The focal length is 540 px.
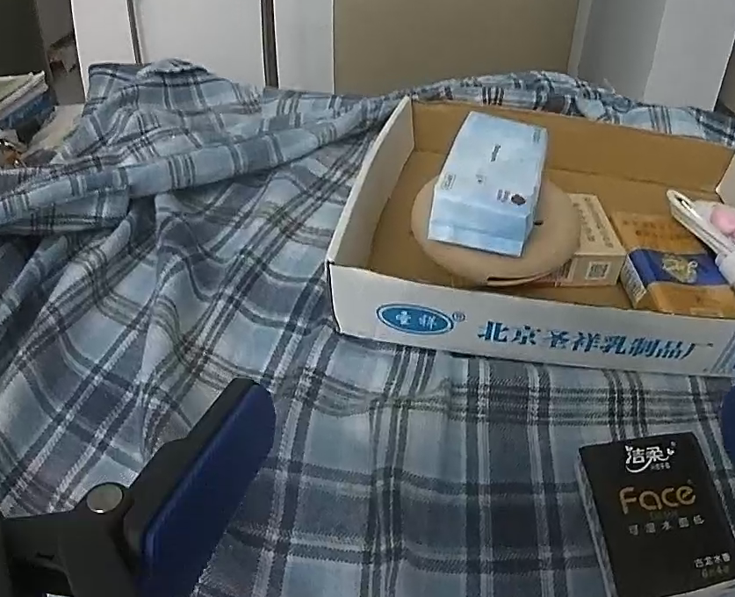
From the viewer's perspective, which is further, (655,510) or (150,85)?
(150,85)

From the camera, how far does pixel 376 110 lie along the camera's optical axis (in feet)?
1.230

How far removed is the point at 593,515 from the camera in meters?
0.161

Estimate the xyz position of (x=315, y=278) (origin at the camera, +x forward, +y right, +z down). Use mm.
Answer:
(277, -27, -10)

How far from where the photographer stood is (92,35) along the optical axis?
145.3 centimetres

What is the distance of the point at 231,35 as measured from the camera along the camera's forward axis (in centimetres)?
147.9

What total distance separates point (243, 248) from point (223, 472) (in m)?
0.207

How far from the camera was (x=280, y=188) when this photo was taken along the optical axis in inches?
12.74

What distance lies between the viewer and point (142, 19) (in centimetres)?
143.3

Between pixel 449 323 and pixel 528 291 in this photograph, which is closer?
pixel 449 323

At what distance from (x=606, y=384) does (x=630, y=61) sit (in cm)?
134.0

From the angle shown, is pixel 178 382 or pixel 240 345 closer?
pixel 178 382

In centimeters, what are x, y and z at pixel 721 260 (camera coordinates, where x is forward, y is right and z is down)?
(23.5, 18.1, -1.6)

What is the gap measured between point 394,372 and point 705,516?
0.444 feet

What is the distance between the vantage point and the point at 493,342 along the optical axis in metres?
0.222

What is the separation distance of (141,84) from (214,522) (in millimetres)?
382

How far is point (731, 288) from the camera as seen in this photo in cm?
23.1

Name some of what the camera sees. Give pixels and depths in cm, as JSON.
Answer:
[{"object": "plaid shirt", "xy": [59, 301], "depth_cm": 23.8}, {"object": "cardboard box", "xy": [570, 337], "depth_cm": 21.0}, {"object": "black tissue pack", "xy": [662, 522], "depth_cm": 14.8}]
